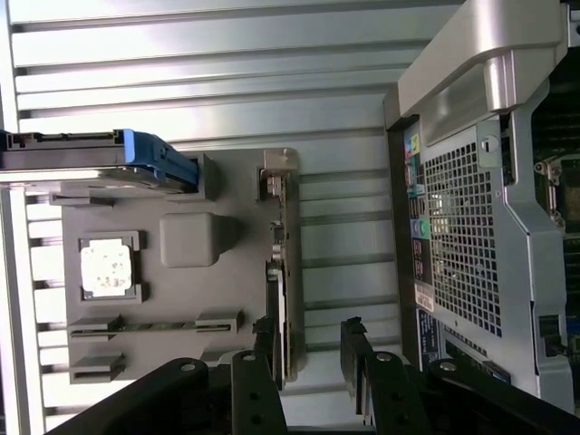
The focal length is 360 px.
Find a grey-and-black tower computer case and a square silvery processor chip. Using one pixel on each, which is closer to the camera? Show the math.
Grey-and-black tower computer case: pixel (482, 115), depth ~ 18.8 cm
Square silvery processor chip: pixel (105, 260), depth ~ 31.0 cm
Compare the depths: 18.8 < 31.0
Closer to the camera: grey-and-black tower computer case
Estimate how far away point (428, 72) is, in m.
0.23
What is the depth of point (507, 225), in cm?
18.0
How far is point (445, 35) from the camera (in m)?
0.20
